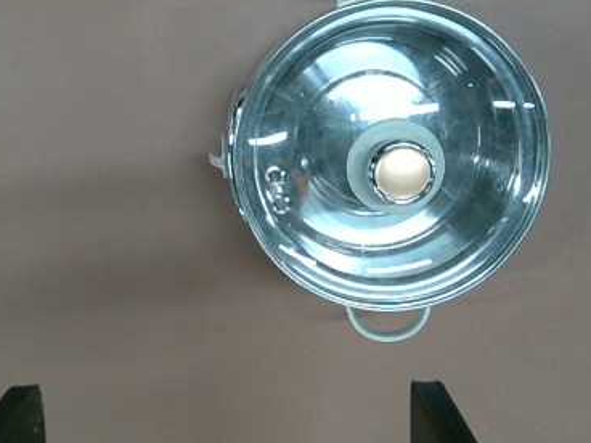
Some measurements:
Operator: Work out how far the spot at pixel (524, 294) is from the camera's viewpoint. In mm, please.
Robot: 647 mm
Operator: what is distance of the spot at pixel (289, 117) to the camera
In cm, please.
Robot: 51.4 cm
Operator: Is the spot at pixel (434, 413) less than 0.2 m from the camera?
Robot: Yep
